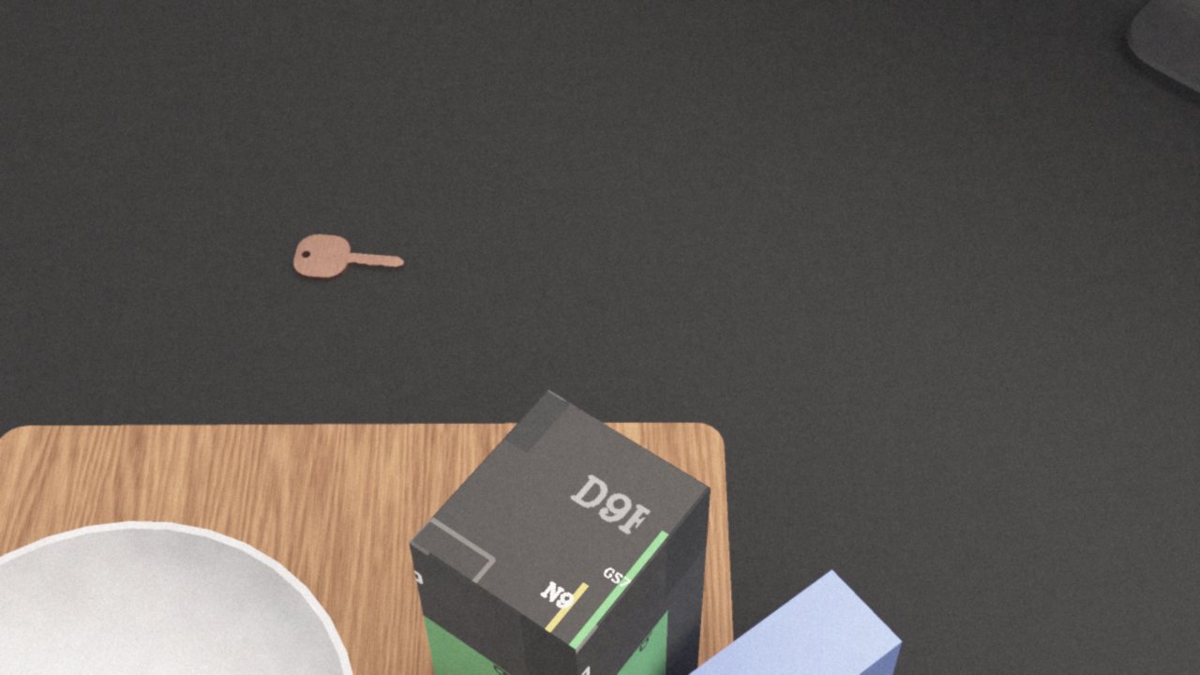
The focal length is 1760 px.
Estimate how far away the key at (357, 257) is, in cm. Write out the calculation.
True size ≈ 4.6 cm
Opposite edges: (294, 257), (397, 257)
Apparent size = 397 - 294 = 103 px
Distance = focal length × true size / apparent size = 1760 × 4.6 / 103 = 78.6 cm
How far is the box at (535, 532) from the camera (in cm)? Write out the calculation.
True size ≈ 9.5 cm
Opposite edges: (417, 532), (707, 532)
Apparent size = 707 - 417 = 290 px
Distance = focal length × true size / apparent size = 1760 × 9.5 / 290 = 57.7 cm
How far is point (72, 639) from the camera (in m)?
0.658
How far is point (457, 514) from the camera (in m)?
0.550
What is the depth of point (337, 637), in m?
0.626
